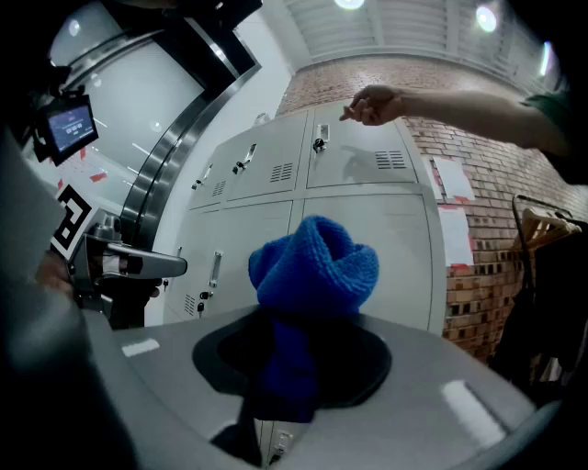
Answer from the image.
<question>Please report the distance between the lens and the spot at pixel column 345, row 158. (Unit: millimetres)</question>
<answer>Approximately 324 millimetres</answer>
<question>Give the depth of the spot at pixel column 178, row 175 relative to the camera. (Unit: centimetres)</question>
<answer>Approximately 57.4 centimetres</answer>
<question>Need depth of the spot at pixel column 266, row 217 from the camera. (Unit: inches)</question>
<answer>Approximately 14.1 inches</answer>
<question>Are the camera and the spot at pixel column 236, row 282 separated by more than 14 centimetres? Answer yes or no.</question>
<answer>Yes</answer>
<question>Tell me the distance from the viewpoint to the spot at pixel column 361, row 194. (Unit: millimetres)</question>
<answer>Approximately 278 millimetres</answer>
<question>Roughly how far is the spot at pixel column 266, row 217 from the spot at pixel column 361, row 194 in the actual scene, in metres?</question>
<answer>Approximately 0.235 metres</answer>
